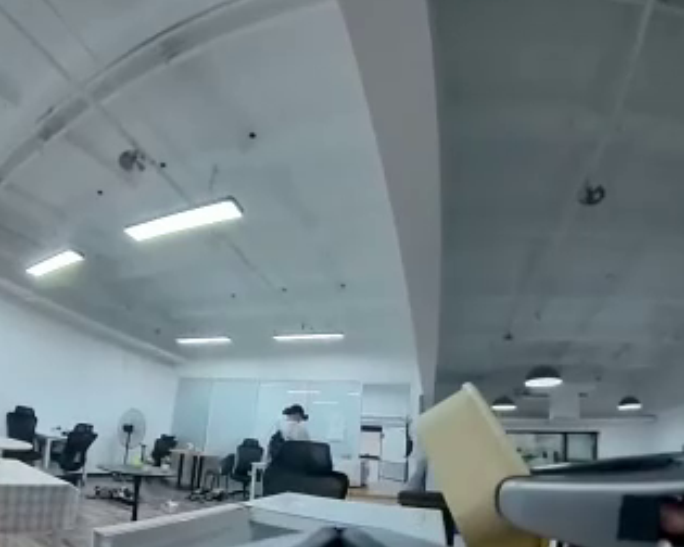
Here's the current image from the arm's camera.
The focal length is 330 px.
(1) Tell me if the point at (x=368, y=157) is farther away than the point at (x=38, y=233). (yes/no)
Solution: no
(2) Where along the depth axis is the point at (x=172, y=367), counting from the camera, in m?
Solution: The depth at the point at (x=172, y=367) is 6.52 m.
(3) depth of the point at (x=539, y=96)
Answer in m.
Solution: The point at (x=539, y=96) sits 2.27 m from the camera.
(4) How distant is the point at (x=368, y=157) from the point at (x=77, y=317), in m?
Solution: The point at (x=77, y=317) and the point at (x=368, y=157) sit about 5.17 m from each other.
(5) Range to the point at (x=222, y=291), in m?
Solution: The z-distance from the camera to the point at (x=222, y=291) is 5.61 m.
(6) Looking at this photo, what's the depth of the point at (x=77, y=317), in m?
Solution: Relative to the camera, the point at (x=77, y=317) sits at a depth of 4.60 m.
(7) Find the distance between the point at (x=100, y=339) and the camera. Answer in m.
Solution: The distance from the camera to the point at (x=100, y=339) is 5.22 m.
